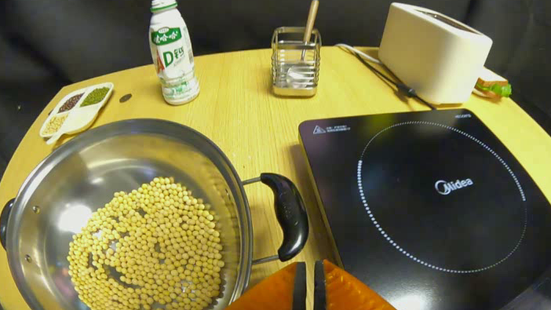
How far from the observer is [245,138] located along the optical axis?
1.088 feet

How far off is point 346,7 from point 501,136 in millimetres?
529

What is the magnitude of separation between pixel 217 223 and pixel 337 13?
0.64 m

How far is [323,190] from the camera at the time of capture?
0.673ft

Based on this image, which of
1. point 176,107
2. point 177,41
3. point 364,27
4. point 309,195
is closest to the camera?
point 309,195

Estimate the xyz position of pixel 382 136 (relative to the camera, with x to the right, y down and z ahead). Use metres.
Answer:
(0.112, -0.022, 0.245)

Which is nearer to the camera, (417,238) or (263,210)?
(417,238)

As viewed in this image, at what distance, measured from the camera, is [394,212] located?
183 millimetres

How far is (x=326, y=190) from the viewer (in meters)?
0.20

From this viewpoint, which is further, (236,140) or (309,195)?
(236,140)

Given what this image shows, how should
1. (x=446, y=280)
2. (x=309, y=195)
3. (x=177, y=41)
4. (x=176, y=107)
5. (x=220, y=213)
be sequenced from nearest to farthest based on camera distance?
(x=446, y=280)
(x=220, y=213)
(x=309, y=195)
(x=177, y=41)
(x=176, y=107)

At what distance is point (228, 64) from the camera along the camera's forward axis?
1.669ft

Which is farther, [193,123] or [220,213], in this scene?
[193,123]

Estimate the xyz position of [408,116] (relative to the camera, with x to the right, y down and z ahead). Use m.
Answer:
(0.158, -0.052, 0.267)

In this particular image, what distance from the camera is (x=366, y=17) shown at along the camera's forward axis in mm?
578

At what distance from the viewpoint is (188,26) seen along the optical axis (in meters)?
0.52

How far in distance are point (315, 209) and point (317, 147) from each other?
71 millimetres

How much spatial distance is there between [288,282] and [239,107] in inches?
12.72

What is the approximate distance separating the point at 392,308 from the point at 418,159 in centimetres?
18.4

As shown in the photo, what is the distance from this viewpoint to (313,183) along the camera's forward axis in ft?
0.72

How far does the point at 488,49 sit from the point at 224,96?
1.513 ft

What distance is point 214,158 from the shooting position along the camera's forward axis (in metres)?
0.20

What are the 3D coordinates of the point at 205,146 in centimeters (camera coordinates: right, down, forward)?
(-6.1, -0.8, 21.1)
